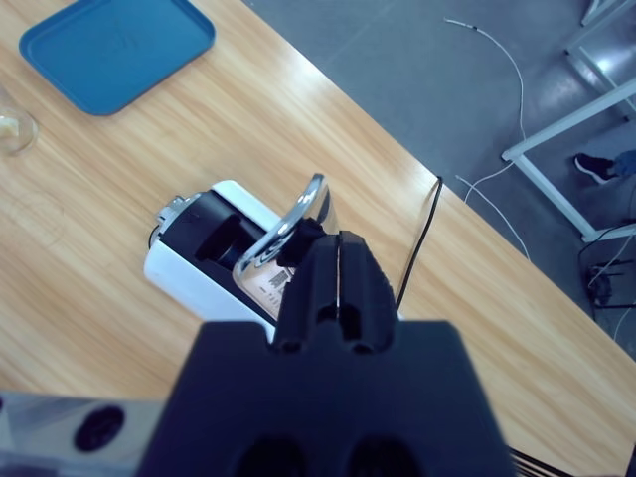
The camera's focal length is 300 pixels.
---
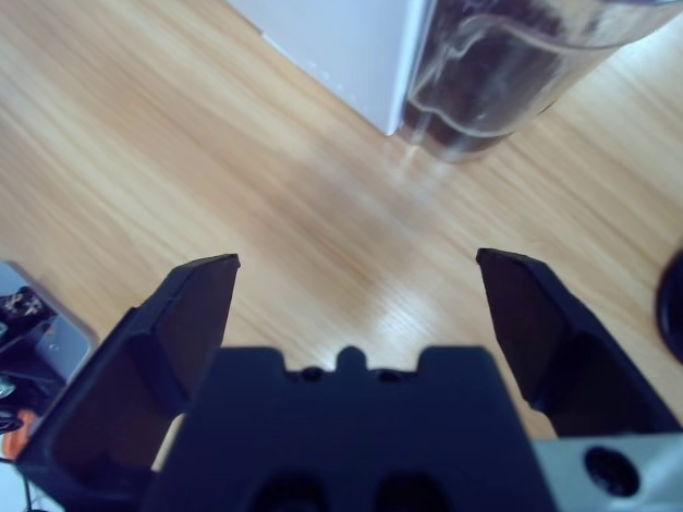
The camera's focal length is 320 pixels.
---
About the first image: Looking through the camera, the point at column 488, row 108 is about 168 centimeters away.
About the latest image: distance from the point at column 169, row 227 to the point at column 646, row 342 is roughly 38 centimeters
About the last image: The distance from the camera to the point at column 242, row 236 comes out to 26 centimeters.
